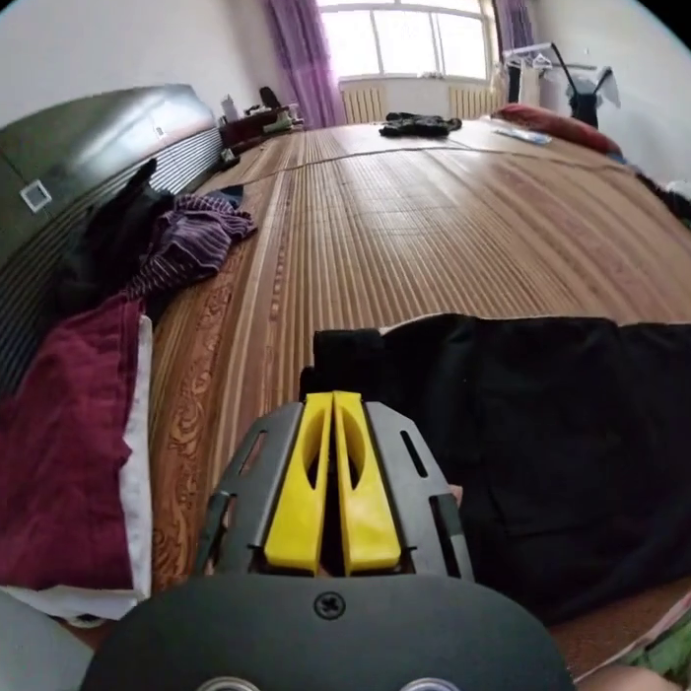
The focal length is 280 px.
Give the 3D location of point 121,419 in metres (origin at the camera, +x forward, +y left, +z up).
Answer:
(0.294, 0.305, -0.088)

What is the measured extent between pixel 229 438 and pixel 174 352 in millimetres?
269

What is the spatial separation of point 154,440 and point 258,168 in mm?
1637

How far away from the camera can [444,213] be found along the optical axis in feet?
2.395

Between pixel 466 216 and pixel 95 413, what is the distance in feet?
2.996

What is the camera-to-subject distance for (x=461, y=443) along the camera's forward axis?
0.283m

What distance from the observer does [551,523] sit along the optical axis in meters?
0.207

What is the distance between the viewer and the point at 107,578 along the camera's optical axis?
0.148m

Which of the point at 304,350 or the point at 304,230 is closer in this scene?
the point at 304,350

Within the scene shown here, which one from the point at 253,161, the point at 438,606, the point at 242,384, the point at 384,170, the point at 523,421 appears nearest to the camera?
the point at 438,606

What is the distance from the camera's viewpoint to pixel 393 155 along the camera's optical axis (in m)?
1.165

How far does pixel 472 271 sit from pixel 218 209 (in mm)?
805

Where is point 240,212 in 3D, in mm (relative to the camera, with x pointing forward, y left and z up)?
(829, 331, 445)

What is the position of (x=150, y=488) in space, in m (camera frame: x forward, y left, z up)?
(0.319, 0.298, -0.206)

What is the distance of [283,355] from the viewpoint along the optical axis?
458 millimetres

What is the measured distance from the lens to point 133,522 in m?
0.231

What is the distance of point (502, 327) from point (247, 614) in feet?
1.417

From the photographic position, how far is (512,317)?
45.5cm

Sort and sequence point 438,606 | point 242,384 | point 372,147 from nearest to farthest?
1. point 438,606
2. point 242,384
3. point 372,147

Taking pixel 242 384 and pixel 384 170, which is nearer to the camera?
pixel 242 384

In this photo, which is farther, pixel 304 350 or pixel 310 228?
pixel 310 228

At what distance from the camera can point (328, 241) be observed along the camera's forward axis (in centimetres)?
68.3

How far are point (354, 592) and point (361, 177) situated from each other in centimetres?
116.6
